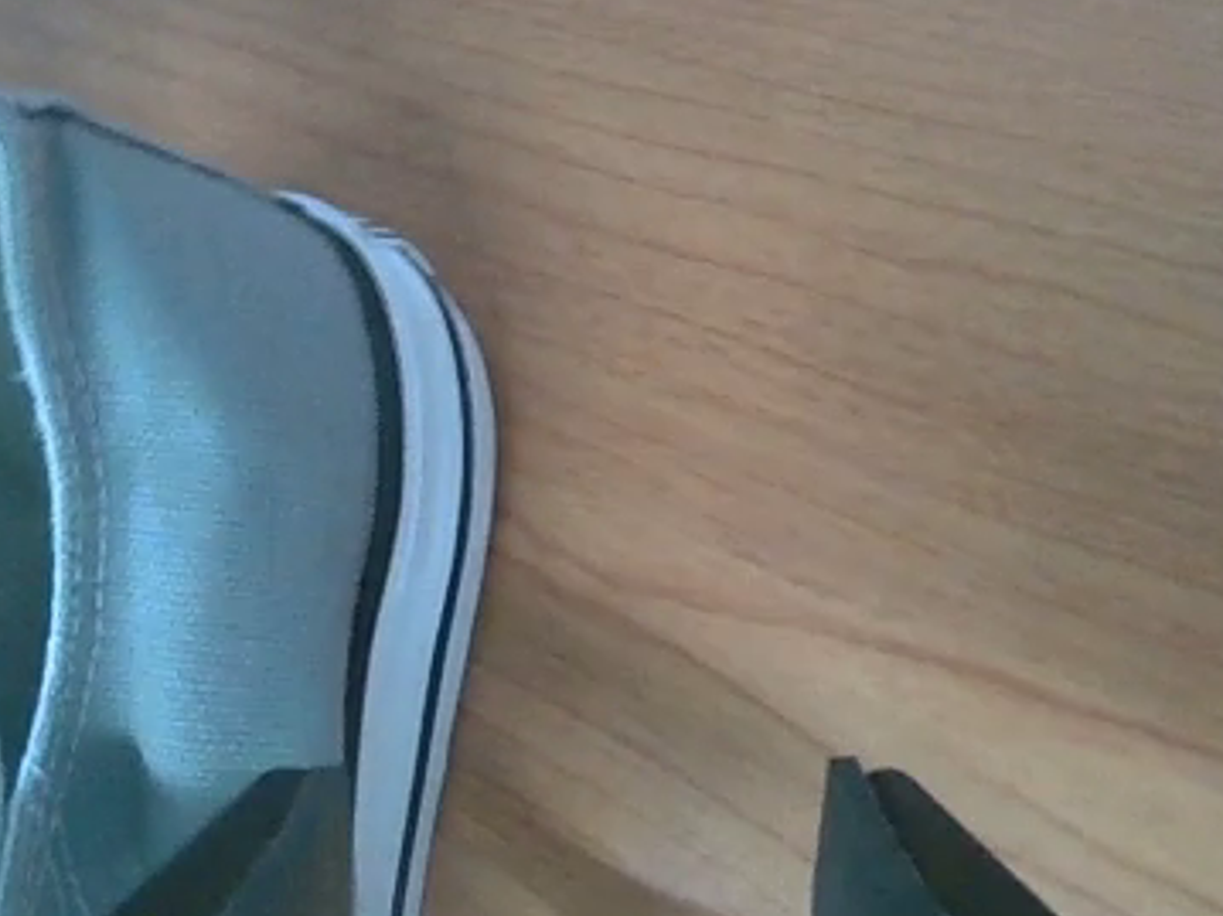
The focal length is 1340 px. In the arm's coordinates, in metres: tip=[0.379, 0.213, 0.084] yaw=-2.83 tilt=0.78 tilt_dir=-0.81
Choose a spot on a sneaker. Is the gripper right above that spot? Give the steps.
Sneaker: pixel (206, 461)
Spot straight below the gripper: (825, 778)
Offset right in the picture ≈ -0.055 m
Offset up in the picture ≈ 0.035 m
Picture right, in the arm's axes = (cos(yaw), sin(yaw)) = (cos(-2.83), sin(-2.83)) = (-0.952, -0.307)
Picture up, in the arm's axes = (-sin(yaw), cos(yaw)) = (0.307, -0.952)
Move = offset right × picture right + offset up × picture up = -0.055 × (-0.952, -0.307) + 0.035 × (0.307, -0.952) = (0.063, -0.016) m
Goal = tip + move = (0.379, 0.213) + (0.063, -0.016) = (0.442, 0.197) m
Length of the move = √(0.063² + (-0.016)²) = 0.065 m
Lined up (within 0.02 m)? 0.065 ≥ 0.02, so no
